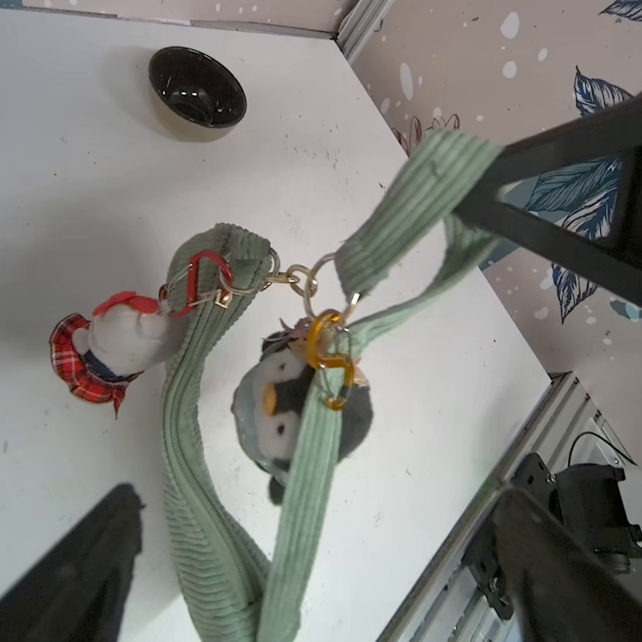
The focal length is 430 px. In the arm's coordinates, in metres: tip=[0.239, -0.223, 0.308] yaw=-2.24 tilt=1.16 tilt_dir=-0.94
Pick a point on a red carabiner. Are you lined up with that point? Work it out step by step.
Red carabiner: pixel (199, 279)
Going straight down, the gripper lands at: (106, 560)
Error right in the image ≈ -0.014 m (measured in the arm's xy plane; from this camera angle, the point appears right of the landing spot)
Error up in the image ≈ 0.109 m
Image right, in the arm's axes = (cos(yaw), sin(yaw)) = (cos(-2.24), sin(-2.24)) = (-0.620, -0.784)
Image up, in the arm's axes = (-sin(yaw), cos(yaw)) = (0.784, -0.620)
Move = error right × image right + error up × image up = -0.014 × (-0.620, -0.784) + 0.109 × (0.784, -0.620) = (0.094, -0.057) m
New position = tip + move = (0.239, -0.223) + (0.094, -0.057) = (0.333, -0.280) m
Length of the move = √(0.094² + (-0.057)²) = 0.110 m
Lined up (within 0.02 m)? 0.110 ≥ 0.02, so no
